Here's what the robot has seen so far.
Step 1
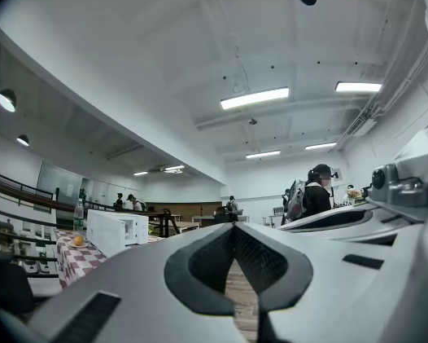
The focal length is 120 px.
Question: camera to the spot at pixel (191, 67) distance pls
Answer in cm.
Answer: 207 cm

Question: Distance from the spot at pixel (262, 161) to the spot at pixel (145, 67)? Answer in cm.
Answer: 524 cm

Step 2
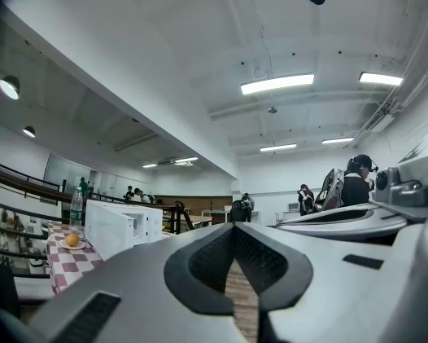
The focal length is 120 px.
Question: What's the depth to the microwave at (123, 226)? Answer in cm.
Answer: 36 cm

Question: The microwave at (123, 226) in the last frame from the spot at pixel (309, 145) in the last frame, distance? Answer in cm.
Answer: 572 cm

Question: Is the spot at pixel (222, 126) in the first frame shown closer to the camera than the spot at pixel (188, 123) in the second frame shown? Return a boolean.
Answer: false

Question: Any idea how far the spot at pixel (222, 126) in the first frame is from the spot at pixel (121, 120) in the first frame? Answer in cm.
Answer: 258 cm

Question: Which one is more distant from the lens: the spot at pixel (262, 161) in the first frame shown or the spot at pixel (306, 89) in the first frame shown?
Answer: the spot at pixel (262, 161) in the first frame shown

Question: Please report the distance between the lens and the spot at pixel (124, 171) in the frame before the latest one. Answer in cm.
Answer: 583 cm

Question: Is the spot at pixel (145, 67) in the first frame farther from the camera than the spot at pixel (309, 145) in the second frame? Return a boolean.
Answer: false

